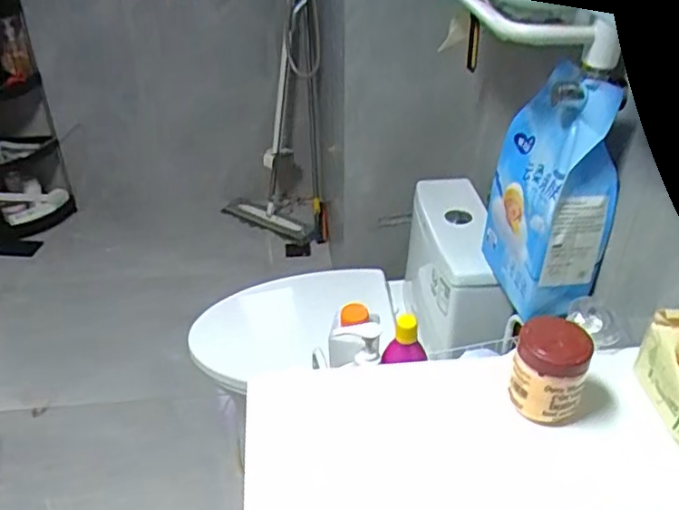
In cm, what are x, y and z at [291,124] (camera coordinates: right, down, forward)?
(-17.5, -47.3, 226.1)

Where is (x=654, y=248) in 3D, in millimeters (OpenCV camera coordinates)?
(422, -9, 834)

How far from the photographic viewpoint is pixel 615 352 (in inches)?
28.47

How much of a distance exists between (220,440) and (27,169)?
1505 mm

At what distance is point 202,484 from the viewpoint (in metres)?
1.598

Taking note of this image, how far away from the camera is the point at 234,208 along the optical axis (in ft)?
8.399

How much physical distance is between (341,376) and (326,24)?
1.416 m

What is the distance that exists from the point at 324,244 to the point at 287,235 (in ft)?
0.480

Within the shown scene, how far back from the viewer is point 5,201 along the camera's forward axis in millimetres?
2571

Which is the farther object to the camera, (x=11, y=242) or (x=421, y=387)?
(x=11, y=242)

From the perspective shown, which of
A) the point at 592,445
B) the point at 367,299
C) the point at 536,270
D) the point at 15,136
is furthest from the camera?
the point at 15,136

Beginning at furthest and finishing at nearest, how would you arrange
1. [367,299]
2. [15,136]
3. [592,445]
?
[15,136] → [367,299] → [592,445]

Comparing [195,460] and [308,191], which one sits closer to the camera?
[195,460]

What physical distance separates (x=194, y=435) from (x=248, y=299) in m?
0.421

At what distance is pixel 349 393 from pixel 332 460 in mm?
74

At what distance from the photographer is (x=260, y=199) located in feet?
8.371

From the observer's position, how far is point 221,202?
8.310 ft

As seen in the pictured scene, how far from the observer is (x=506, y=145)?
100.9 centimetres

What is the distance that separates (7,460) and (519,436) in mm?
1447

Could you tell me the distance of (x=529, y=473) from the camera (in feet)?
2.115

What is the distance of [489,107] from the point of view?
1.348 meters

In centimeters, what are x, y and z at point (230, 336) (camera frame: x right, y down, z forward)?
(-27.3, 20.4, 156.2)
